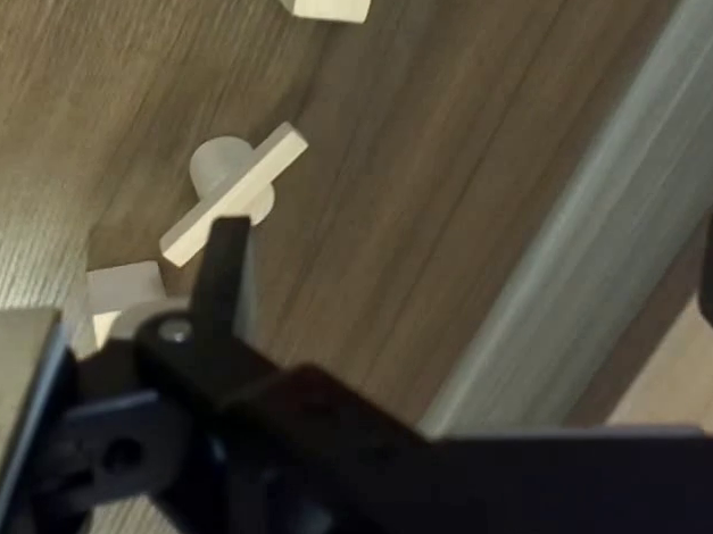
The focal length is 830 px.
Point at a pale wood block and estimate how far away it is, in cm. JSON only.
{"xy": [281, 149], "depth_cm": 33.8}
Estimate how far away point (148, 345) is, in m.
0.111
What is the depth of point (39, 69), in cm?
30.8
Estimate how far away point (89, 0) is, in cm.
30.2
